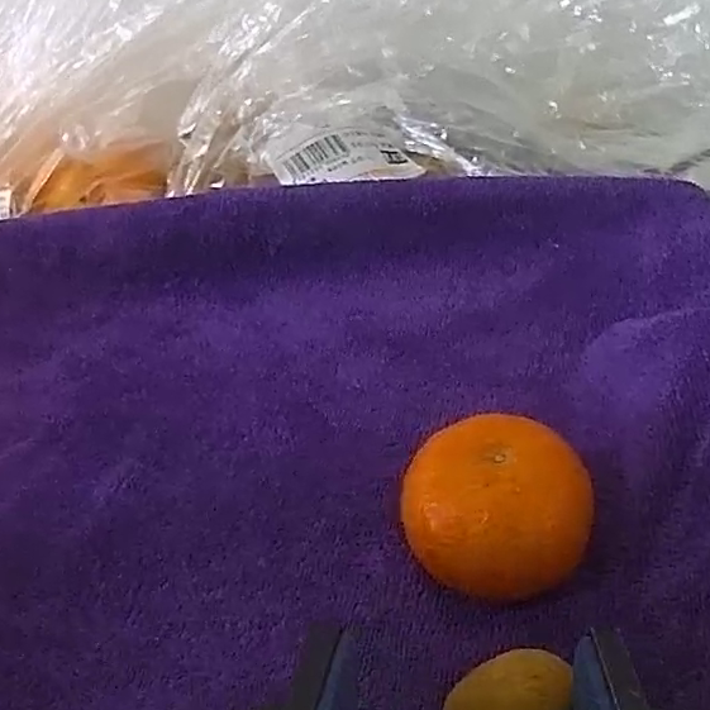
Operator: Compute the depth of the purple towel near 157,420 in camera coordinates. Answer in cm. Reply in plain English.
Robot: The purple towel near 157,420 lies at roughly 21.3 cm from the camera.
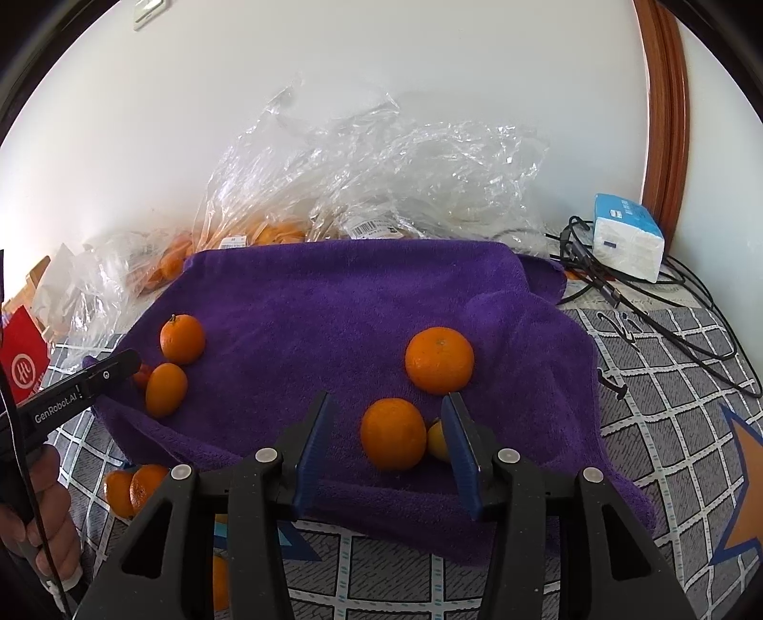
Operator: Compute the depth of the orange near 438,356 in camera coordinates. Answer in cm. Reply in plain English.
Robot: The orange near 438,356 lies at roughly 15.4 cm from the camera.
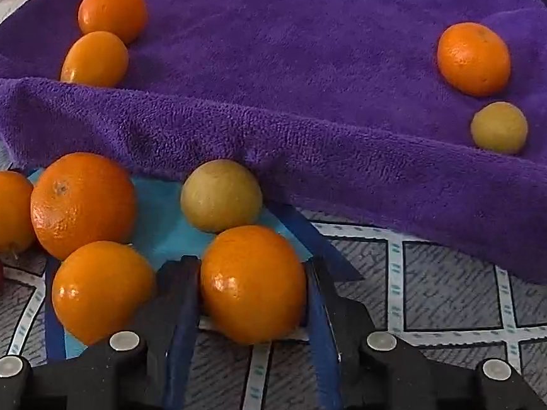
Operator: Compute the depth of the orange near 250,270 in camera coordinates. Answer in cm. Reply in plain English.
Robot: The orange near 250,270 lies at roughly 10.1 cm from the camera.
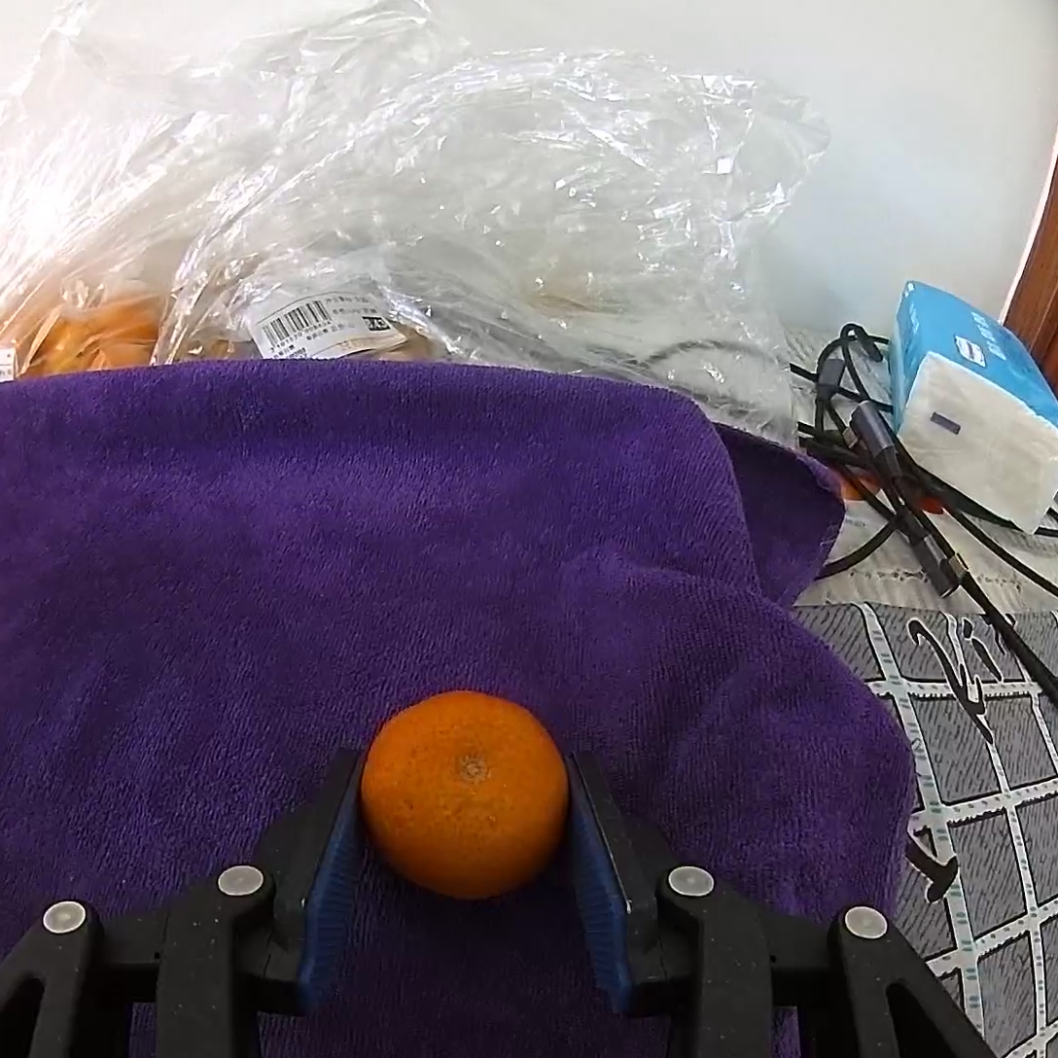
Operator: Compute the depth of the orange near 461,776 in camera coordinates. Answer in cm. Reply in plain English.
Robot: The orange near 461,776 lies at roughly 10.0 cm from the camera.
